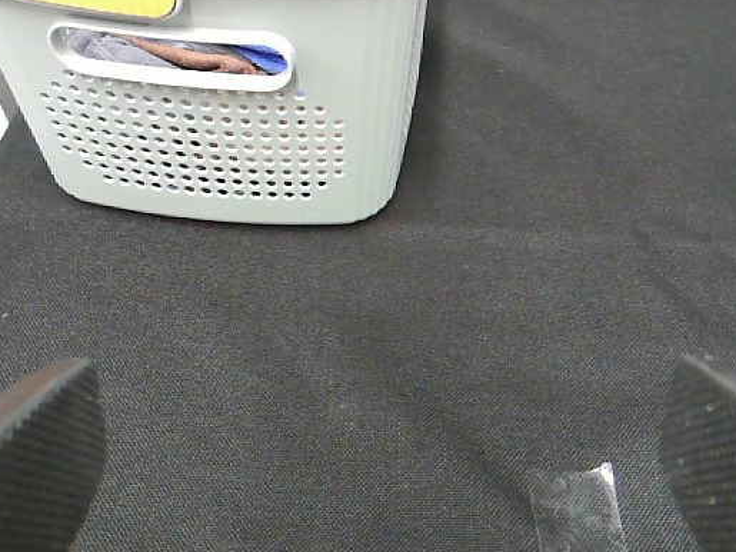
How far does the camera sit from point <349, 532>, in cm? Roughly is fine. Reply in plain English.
The camera is 36 cm from point <349, 532>.

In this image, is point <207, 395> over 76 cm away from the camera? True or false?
False

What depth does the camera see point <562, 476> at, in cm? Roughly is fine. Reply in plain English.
Maybe 37 cm.

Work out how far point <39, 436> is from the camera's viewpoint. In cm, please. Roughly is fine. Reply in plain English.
Looks like 10 cm.

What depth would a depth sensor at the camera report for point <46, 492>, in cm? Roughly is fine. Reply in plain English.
I'd say 10 cm.

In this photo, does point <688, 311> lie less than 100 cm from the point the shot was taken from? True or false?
True

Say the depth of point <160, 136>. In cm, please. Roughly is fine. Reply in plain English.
That's 40 cm.

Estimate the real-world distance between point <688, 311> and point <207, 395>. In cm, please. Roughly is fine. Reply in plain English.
roughly 29 cm

